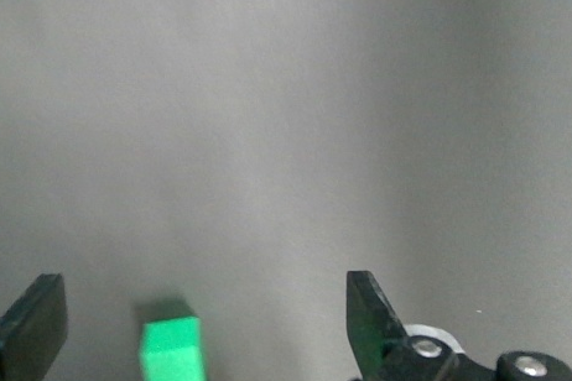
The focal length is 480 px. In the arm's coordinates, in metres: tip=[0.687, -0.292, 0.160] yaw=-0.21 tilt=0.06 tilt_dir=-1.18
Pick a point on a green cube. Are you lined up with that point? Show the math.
Green cube: pixel (172, 359)
Spot straight below the gripper: (214, 180)
Gap right in the picture ≈ -0.028 m
Gap up in the picture ≈ -0.104 m
Picture right, in the arm's axes = (cos(yaw), sin(yaw)) = (cos(-0.21), sin(-0.21)) = (0.978, -0.208)
Picture up, in the arm's axes = (-sin(yaw), cos(yaw)) = (0.208, 0.978)
Move = gap right · picture right + gap up · picture up = -0.028 · (0.978, -0.208) + (-0.104) · (0.208, 0.978) = (-0.049, -0.096) m
Goal = tip + move = (0.687, -0.292) + (-0.049, -0.096) = (0.638, -0.388) m
Distance to move = √((-0.049)² + (-0.096)²) = 0.108 m
Lined up (within 0.02 m)? 0.108 ≥ 0.02, so no
